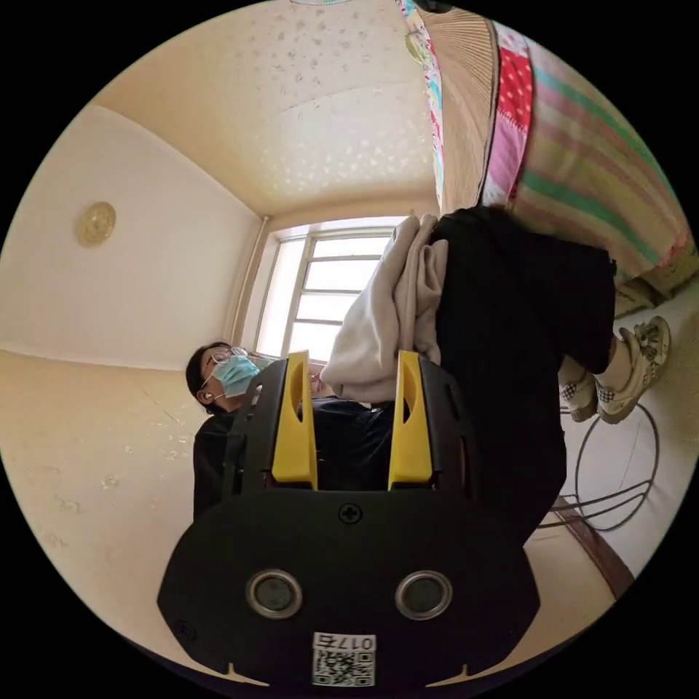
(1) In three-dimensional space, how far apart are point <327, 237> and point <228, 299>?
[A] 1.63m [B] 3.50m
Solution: A
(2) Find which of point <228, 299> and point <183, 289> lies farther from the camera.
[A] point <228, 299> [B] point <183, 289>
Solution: A
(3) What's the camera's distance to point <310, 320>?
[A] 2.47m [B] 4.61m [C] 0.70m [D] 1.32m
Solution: A
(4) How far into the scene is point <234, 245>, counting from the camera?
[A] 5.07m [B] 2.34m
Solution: B
